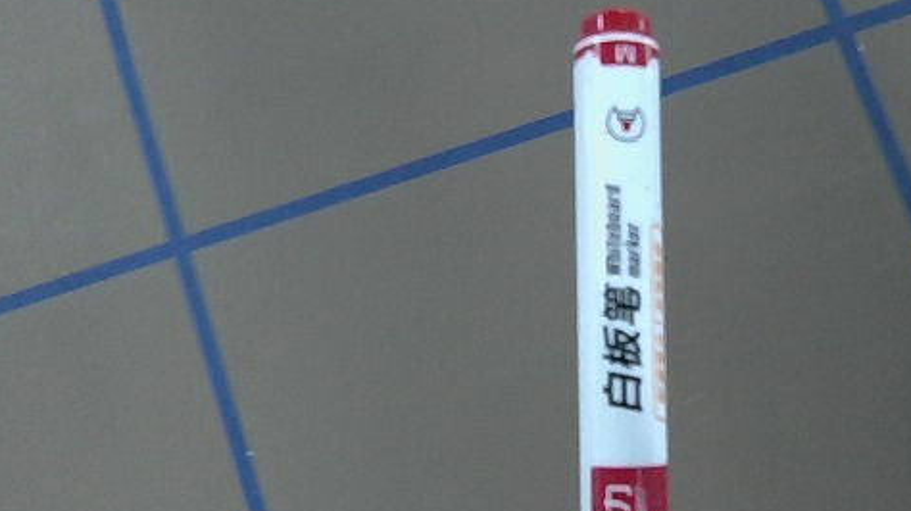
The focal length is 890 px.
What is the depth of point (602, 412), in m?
0.146
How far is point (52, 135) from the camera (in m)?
0.527
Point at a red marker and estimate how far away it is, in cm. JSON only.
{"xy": [617, 198], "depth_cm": 14.9}
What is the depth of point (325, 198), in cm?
51.2
